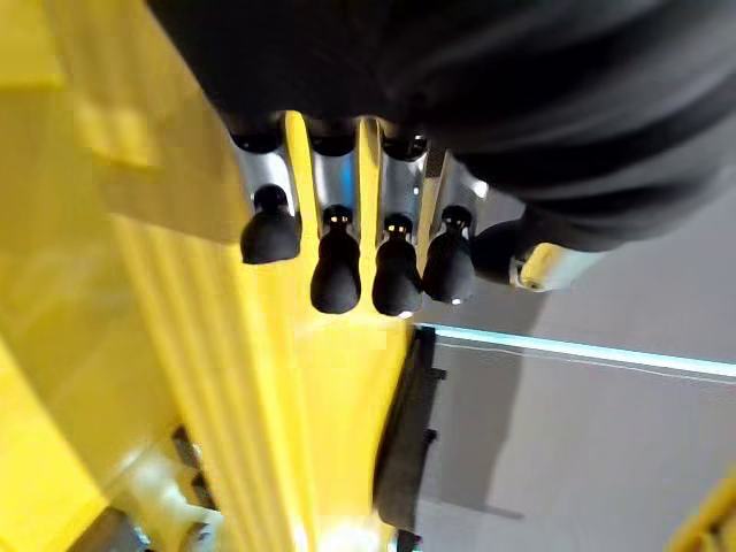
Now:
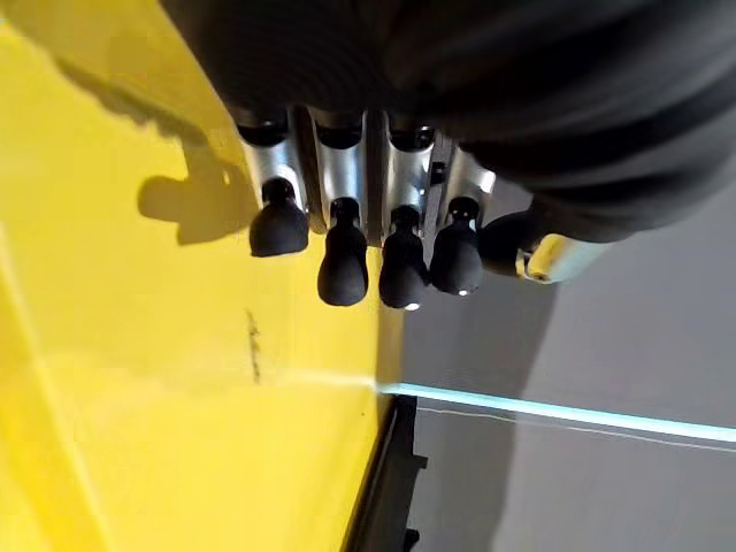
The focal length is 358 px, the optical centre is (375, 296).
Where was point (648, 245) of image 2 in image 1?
hidden
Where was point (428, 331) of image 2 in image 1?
hidden
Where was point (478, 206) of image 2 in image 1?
on the gripper
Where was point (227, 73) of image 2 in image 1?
on the gripper
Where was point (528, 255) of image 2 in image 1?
on the gripper
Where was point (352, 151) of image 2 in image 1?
moved
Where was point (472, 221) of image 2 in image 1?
on the gripper
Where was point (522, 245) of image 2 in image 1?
on the gripper
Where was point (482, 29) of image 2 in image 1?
on the gripper
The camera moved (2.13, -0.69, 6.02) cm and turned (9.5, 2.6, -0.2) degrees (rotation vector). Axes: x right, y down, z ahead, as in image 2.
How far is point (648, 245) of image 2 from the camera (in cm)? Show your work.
Match in image 1: hidden, so can't triangulate
Depth by eye ≈ 66.9 cm
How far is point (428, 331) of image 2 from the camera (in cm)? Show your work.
Match in image 1: hidden, so can't triangulate
Depth by eye ≈ 79.4 cm
